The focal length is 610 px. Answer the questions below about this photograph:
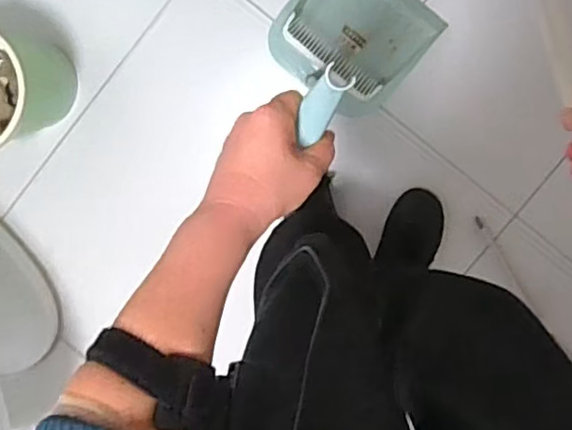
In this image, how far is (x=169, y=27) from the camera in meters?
1.211

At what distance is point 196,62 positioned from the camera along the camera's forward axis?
1.258 meters

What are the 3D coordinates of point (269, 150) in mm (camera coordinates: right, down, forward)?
(-11, -47, 418)

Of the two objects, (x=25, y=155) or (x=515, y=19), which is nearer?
(x=515, y=19)

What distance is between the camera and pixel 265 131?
422 mm

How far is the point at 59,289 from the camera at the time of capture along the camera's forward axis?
4.488ft

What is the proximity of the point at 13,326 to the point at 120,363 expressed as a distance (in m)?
0.925

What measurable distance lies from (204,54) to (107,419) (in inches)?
40.69

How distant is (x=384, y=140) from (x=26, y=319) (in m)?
0.758

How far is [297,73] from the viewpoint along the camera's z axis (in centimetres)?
109.4

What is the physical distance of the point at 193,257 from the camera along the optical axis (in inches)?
14.71

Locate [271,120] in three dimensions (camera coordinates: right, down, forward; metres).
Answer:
(-0.010, -0.069, 0.427)

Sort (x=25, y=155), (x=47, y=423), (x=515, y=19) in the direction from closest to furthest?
(x=47, y=423) < (x=515, y=19) < (x=25, y=155)

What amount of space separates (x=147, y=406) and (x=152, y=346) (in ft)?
0.097

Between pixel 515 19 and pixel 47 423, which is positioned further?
pixel 515 19

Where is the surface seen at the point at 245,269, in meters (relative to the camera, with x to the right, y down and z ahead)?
(-0.067, 0.083, 1.073)

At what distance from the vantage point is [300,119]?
453 mm

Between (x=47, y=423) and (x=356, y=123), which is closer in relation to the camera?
(x=47, y=423)

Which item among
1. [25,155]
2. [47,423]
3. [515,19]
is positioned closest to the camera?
[47,423]

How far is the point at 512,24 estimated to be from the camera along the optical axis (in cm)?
114.7

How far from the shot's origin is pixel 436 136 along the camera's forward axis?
119.8 cm

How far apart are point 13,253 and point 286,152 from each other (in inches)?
41.07

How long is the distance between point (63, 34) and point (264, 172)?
3.137 ft
